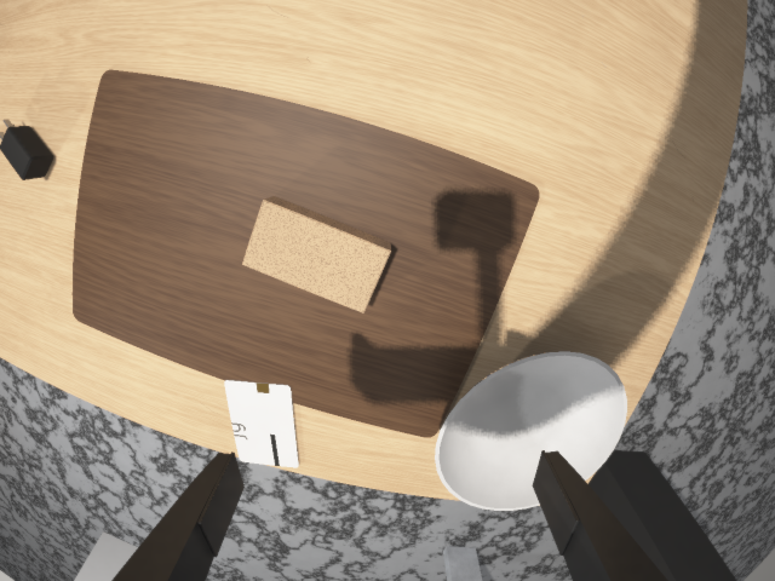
<question>Fingertips: closer than 300 millimetres to the box seen at x=316, y=253? Return JSON.</question>
<answer>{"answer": true}</answer>
<question>From the camera's perspective on the wrist, up or down to point at the plug seen at x=26, y=151? Return JSON.</question>
<answer>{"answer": "up"}</answer>
<question>whats the distance gripper tips -> the bowl seen at x=527, y=424
Answer in millimetres. Return JSON.</question>
<answer>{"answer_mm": 221}</answer>
